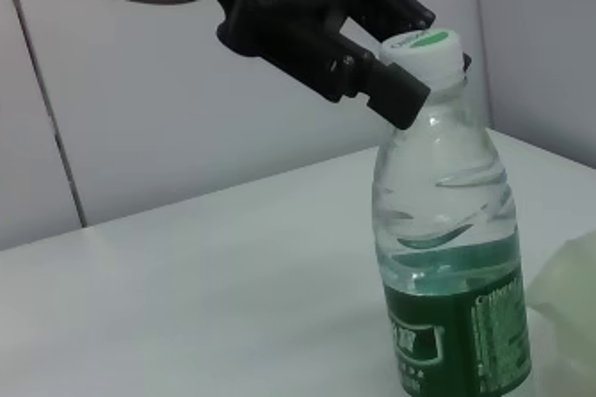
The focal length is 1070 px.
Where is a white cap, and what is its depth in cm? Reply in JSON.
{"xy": [429, 52], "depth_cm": 40.8}
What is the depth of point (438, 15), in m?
0.905
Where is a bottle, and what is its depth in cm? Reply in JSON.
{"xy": [445, 219], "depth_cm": 42.9}
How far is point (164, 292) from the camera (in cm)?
70.3
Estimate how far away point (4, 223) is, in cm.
83.1
